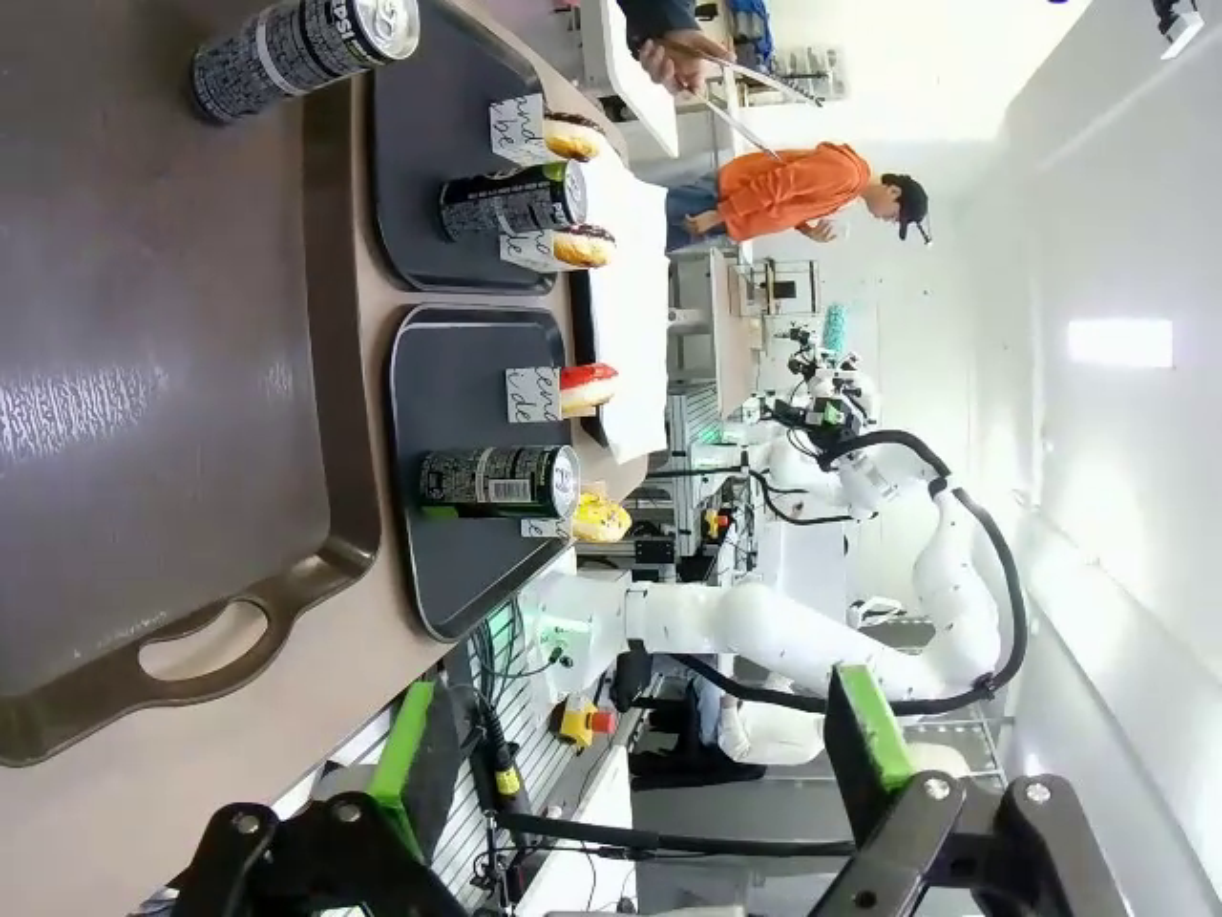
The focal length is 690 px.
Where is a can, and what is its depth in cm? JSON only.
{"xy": [520, 482], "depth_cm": 47.1}
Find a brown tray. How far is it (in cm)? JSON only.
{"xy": [188, 463], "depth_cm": 28.7}
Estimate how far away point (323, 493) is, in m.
0.39
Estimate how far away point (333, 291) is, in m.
0.37
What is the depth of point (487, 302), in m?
0.60
